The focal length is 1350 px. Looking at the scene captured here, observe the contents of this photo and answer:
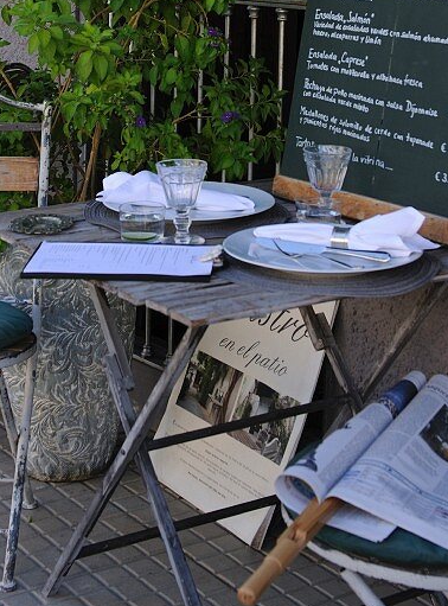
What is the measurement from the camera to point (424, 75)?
10.6 ft

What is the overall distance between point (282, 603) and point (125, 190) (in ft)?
3.64

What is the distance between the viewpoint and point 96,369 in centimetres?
406

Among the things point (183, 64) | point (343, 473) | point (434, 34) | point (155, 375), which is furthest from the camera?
point (155, 375)

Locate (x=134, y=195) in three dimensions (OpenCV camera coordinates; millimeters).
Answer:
(-217, -261, 3269)

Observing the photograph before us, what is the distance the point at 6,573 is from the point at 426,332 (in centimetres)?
123

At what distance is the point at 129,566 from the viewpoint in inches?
144

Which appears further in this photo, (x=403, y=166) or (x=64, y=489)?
(x=64, y=489)

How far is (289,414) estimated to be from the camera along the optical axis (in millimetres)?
3376

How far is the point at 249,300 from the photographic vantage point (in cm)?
267

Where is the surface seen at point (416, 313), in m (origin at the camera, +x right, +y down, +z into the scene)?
(0.44, 0.02, 3.12)

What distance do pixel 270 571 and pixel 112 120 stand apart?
234cm

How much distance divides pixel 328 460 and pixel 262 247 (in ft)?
1.97

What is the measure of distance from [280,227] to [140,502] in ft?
4.17

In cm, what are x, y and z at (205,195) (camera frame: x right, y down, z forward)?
(-5, -27, 337)

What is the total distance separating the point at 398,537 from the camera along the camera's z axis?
241 centimetres

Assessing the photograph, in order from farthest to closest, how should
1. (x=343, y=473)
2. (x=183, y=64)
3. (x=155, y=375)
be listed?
(x=155, y=375) > (x=183, y=64) > (x=343, y=473)

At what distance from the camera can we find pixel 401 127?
3297 mm

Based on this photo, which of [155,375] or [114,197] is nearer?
[114,197]

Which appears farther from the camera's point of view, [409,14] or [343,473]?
[409,14]

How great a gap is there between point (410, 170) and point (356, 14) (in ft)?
1.53

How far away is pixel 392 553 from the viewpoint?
2386 mm

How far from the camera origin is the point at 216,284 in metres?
2.78
